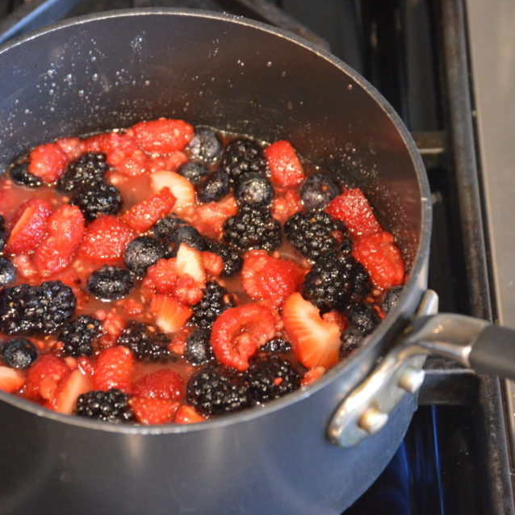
How far is the blackberry near column 33, row 307 from me, looking through this camera? (in inches)
~21.2 inches
What is the depth value of the strawberry near column 310, row 333? (in inches)
~20.7 inches
What depth would a depth sensor at the camera report for the pot rim near column 162, row 429? (in inches)
~17.1 inches
camera to the point at column 175, row 338 distance pls
(in inches)
~21.3 inches
Now determine: the point at column 366, row 39 or the point at column 291, row 357, which is farther from the camera?
the point at column 366, row 39
Has the point at column 320, row 249 got more than 31 inches of space between it and the camera? True or false?
false
If I drew a straight line from the point at column 291, row 357 to the strawberry near column 310, row 333, how long would it be? (in inches)
~0.5 inches
how far the pot rim near column 162, row 429 from the blackberry near column 33, row 307
(in inches)
~4.6 inches
